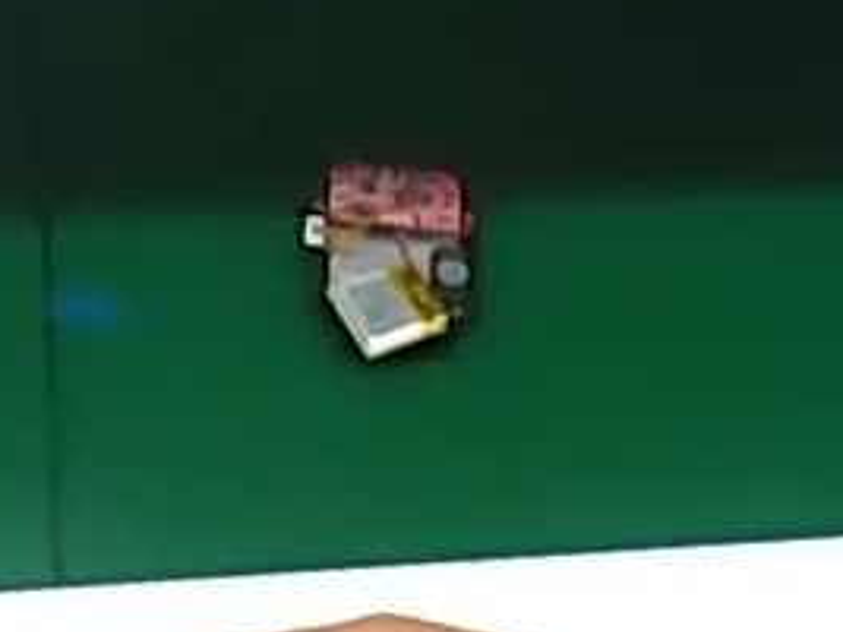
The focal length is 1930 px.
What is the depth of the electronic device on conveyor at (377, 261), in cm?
43.4
